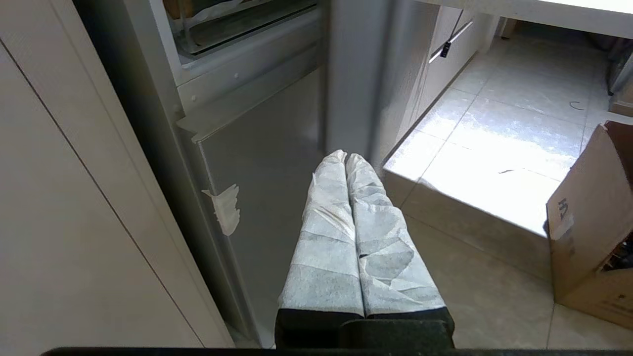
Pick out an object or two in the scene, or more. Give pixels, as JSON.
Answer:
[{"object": "clear plastic bin", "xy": [237, 29]}]

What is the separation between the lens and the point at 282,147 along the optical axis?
1.907 ft

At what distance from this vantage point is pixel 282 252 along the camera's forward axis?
2.479 ft
